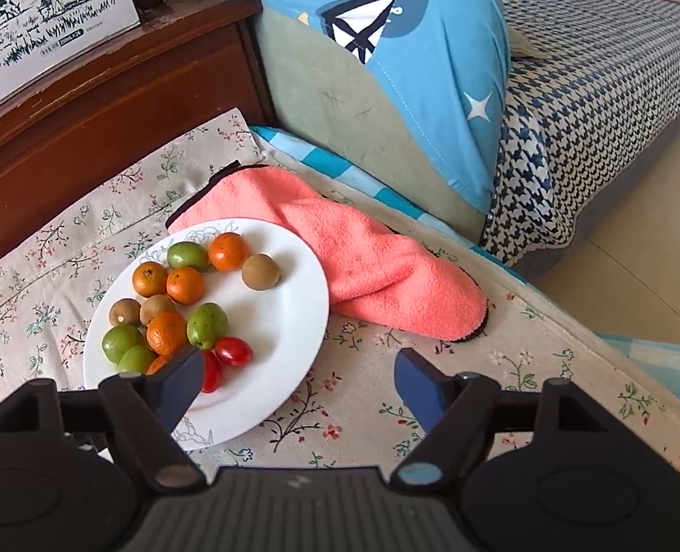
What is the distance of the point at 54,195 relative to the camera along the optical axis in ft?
1.274

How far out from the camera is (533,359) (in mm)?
256

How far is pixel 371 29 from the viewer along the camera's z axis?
0.278 meters

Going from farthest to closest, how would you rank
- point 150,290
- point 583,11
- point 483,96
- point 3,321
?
1. point 583,11
2. point 3,321
3. point 150,290
4. point 483,96

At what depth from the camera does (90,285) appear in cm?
35.5

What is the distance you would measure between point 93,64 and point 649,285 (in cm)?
92.2

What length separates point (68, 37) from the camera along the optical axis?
0.332m

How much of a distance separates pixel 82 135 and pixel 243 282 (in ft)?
0.874

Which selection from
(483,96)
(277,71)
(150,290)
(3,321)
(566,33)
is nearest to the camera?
(483,96)

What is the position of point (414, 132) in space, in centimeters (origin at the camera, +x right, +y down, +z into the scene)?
(6.0, -11.3, 31.1)

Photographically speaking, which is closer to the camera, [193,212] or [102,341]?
[102,341]

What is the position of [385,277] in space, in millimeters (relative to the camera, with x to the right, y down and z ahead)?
(31, 1, 277)

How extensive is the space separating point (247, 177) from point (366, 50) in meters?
0.157

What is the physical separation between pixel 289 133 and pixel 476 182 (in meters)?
0.262

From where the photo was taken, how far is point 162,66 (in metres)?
0.385

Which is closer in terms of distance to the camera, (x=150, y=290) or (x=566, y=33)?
(x=150, y=290)

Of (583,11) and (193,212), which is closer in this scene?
(193,212)

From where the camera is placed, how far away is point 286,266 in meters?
0.311

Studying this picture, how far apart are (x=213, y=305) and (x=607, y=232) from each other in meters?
0.772

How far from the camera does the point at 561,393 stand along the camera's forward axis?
0.264 ft

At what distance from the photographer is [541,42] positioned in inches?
18.12

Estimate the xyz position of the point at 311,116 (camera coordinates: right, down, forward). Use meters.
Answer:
(-0.031, -0.185, 0.455)

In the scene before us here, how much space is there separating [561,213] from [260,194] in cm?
38.1
